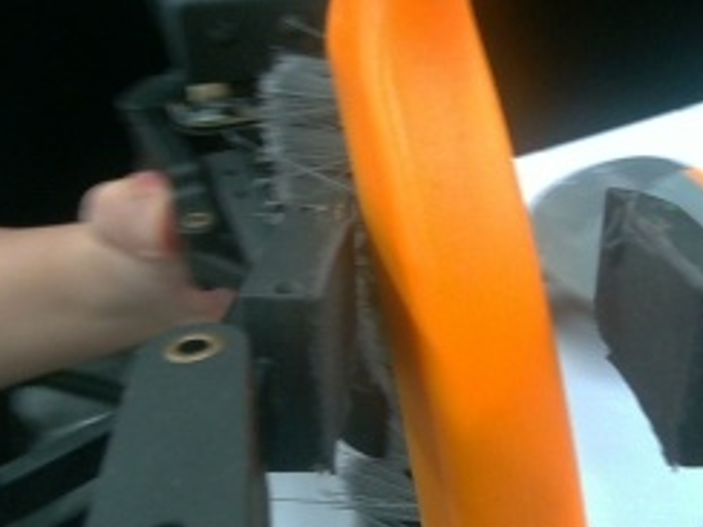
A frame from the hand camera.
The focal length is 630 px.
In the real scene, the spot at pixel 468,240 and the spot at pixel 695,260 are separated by 0.029 m, point to point.
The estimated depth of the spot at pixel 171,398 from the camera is 0.067 m.
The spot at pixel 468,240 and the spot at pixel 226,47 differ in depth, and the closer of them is the spot at pixel 468,240.
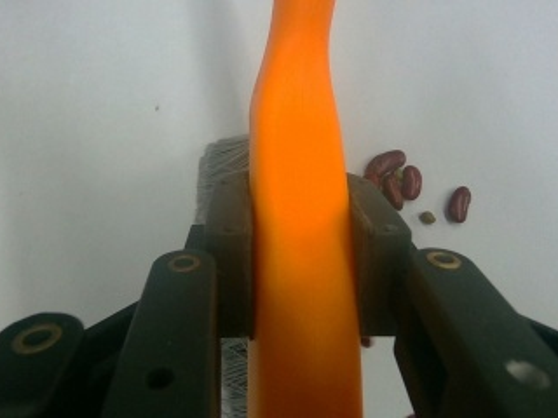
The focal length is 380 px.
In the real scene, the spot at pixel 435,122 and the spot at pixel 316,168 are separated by 0.108 m, point to point.
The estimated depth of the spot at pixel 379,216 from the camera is 0.083 m.
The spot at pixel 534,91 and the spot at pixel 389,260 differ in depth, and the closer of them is the spot at pixel 389,260.
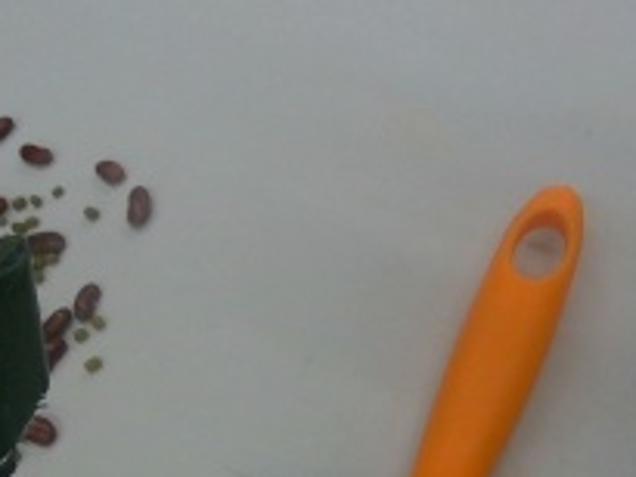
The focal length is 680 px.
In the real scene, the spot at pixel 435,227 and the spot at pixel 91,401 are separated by 0.127 m, point to point.
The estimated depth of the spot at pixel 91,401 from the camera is 0.216 m.
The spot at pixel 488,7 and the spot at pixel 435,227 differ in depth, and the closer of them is the spot at pixel 435,227.
